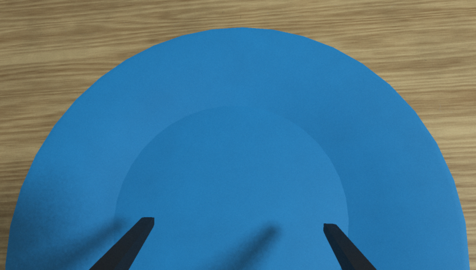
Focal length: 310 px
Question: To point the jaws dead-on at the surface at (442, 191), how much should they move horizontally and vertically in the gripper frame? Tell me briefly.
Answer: 0.10 meters right and 0.01 meters up, then it's aligned.

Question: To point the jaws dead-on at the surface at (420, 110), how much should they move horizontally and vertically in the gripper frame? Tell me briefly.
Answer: 0.11 meters right and 0.04 meters up, then it's aligned.

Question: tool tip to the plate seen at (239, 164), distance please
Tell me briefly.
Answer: Looks like 0.06 meters.

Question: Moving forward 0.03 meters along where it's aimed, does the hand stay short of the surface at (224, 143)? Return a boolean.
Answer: True

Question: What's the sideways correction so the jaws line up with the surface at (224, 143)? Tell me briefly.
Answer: Just about 0.01 meters left.

